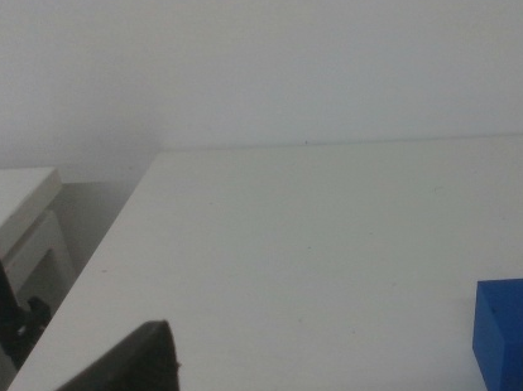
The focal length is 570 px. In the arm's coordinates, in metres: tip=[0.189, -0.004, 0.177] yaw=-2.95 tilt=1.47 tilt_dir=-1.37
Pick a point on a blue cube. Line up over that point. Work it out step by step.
Blue cube: pixel (510, 320)
Spot straight below the gripper: below the image
Gap right in the image ≈ 0.078 m
Gap up in the image ≈ 0.139 m
Image right, in the arm's axes = (cos(yaw), sin(yaw)) = (cos(-2.95), sin(-2.95)) = (-0.982, -0.190)
Image up, in the arm's axes = (-sin(yaw), cos(yaw)) = (0.190, -0.982)
Move = gap right · image right + gap up · image up = 0.078 · (-0.982, -0.190) + 0.139 · (0.190, -0.982) = (-0.050, -0.151) m
Target = tip + move = (0.189, -0.004) + (-0.050, -0.151) = (0.139, -0.155) m
Length of the move = √((-0.050)² + (-0.151)²) = 0.159 m
Lined up before moving (within 0.02 m)? 0.159 ≥ 0.02, so no
